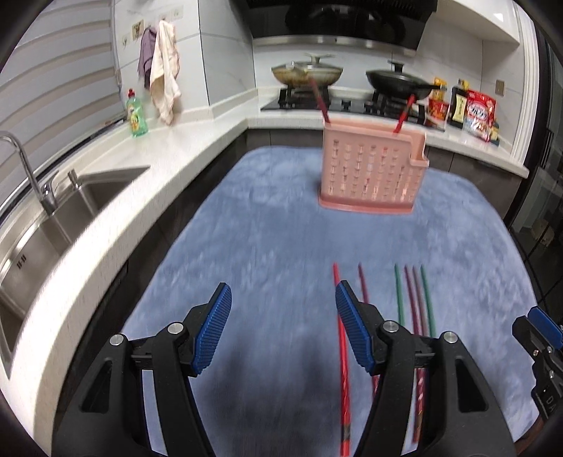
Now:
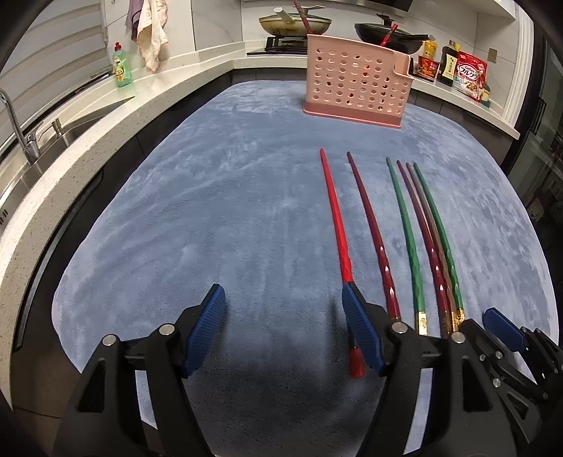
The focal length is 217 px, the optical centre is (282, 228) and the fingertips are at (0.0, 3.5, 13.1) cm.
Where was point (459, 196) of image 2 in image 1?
[459, 293]
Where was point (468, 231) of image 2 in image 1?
[460, 332]
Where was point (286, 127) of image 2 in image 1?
[301, 230]
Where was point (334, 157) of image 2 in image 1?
[346, 272]
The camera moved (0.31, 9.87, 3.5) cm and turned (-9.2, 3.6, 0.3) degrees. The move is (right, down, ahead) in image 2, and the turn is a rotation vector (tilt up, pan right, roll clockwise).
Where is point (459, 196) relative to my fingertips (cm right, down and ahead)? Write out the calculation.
In image 1: (459, 293)
Lens distortion: too large to triangulate
Estimated depth ≈ 21.9 cm
Right of the camera ≈ 24.2 cm
Down from the camera ≈ -4.3 cm
Offset = (right, down, depth) − fingertips = (24.2, -4.3, 21.9) − (0.0, 3.5, 13.1) = (24.2, -7.8, 8.8) cm
Is that point where the fingertips would close? no
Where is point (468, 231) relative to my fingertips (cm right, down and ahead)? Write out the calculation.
In image 1: (460, 332)
Lens distortion: too large to triangulate
Estimated depth ≈ 18.2 cm
Right of the camera ≈ 21.6 cm
Down from the camera ≈ 0.4 cm
Offset = (right, down, depth) − fingertips = (21.6, 0.4, 18.2) − (0.0, 3.5, 13.1) = (21.6, -3.1, 5.1) cm
Is that point where the fingertips would close? no
